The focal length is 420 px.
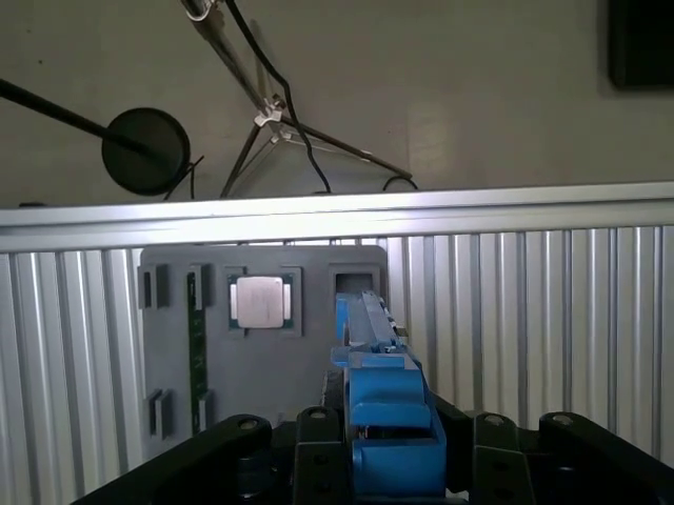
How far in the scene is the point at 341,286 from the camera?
1.136 ft

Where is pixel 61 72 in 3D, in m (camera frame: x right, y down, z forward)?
(-0.752, -0.510, 1.128)

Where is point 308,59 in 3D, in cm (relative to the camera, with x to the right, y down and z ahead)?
(-7.8, -54.5, 113.5)

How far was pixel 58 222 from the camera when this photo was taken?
356 mm

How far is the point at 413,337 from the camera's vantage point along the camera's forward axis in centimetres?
36.1

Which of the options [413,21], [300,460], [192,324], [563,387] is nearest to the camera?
[300,460]

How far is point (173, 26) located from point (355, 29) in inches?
19.59

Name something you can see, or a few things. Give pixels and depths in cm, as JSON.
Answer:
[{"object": "small square chip", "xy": [260, 303], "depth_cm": 34.1}]

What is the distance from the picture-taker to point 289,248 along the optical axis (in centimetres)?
34.8

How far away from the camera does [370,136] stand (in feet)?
3.75

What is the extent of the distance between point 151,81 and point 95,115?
0.590ft

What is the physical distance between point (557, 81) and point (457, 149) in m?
0.34

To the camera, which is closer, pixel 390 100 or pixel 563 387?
pixel 563 387

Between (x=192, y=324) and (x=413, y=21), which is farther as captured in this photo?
(x=413, y=21)

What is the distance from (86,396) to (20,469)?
0.09 meters

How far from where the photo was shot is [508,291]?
36.3cm

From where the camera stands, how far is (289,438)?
0.11 metres

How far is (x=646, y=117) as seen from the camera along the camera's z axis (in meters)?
1.16
